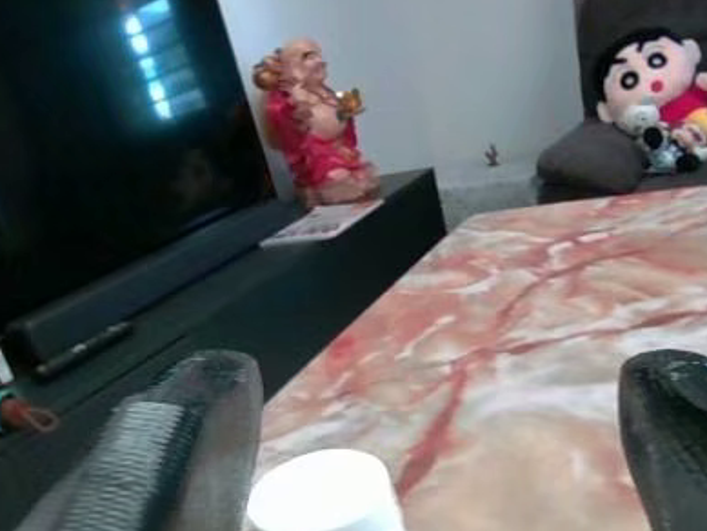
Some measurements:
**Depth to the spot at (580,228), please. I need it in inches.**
Roughly 28.2 inches from the viewpoint.

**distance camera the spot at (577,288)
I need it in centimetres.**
I'd estimate 56.6 centimetres.

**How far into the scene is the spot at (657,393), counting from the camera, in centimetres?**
That's 8.7 centimetres.

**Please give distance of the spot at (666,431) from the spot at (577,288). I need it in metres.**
Roughly 0.502 metres.

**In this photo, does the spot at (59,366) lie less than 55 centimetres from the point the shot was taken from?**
No.

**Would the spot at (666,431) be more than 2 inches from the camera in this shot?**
Yes.

